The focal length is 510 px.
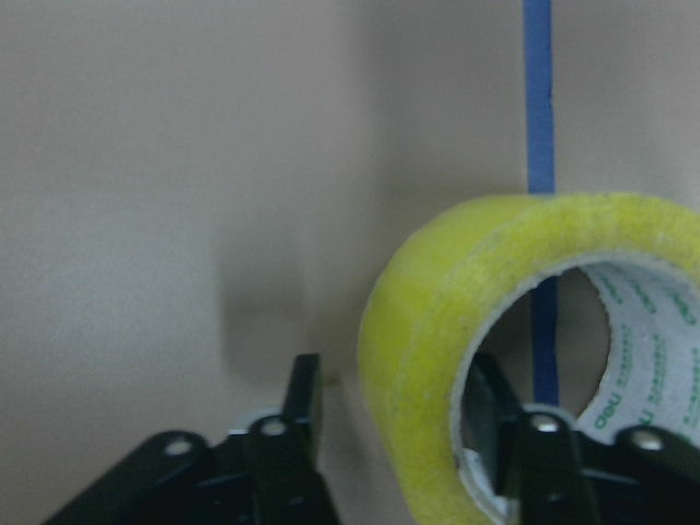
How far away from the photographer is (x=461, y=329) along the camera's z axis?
12.2cm

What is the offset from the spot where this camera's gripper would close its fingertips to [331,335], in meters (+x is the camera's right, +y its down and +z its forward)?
(-0.020, -0.014, 0.009)

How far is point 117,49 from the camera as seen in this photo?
146mm

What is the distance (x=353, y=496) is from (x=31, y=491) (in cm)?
10.2

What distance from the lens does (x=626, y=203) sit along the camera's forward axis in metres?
0.127

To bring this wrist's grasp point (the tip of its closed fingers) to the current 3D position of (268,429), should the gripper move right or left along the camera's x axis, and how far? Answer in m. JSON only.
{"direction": "left", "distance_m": 0.031}

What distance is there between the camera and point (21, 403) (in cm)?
15.4

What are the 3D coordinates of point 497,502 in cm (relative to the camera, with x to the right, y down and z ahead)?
(3.6, 6.3, 13.4)

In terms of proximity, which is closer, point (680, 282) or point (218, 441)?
point (680, 282)

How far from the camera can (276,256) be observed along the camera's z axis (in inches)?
6.36

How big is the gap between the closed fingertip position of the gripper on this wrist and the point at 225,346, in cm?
5.5

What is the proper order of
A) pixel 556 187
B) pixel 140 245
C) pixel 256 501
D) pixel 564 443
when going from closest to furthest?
pixel 256 501 → pixel 564 443 → pixel 140 245 → pixel 556 187

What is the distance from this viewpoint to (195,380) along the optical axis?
6.40 inches

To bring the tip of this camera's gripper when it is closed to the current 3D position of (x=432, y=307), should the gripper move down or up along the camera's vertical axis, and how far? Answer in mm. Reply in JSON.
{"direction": "up", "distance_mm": 28}

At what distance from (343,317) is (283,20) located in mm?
94

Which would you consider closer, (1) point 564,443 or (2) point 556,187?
(1) point 564,443

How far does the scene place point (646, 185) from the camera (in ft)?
0.595

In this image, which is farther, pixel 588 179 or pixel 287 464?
pixel 588 179

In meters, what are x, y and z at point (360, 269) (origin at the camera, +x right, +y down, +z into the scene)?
(0.000, 0.003, 0.167)

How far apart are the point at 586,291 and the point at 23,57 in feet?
0.629

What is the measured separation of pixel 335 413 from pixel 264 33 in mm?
123

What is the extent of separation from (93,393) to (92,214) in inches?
2.16

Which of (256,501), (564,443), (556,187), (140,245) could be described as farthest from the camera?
(556,187)

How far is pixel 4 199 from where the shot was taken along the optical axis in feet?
0.480

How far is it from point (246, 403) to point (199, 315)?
0.033 meters

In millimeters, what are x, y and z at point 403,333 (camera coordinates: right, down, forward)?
(11, 18, 127)

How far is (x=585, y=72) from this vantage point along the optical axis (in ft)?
0.564
